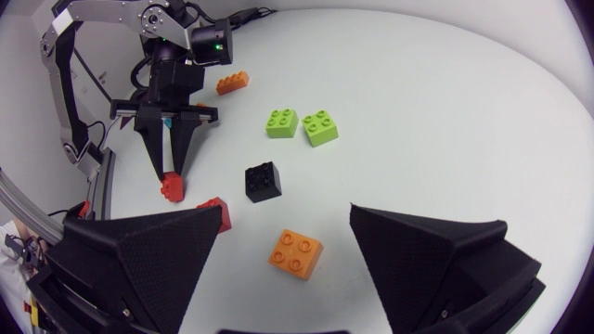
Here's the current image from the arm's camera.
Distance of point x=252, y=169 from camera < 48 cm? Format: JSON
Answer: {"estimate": true}
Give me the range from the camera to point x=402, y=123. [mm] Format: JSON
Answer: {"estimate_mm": 214}
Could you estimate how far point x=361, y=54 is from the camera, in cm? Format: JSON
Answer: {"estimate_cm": 33.9}
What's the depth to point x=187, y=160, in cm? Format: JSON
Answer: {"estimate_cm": 30.2}
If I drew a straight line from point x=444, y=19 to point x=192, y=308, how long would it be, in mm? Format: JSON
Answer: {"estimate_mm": 757}
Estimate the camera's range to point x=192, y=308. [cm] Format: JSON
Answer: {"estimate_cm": 15.3}
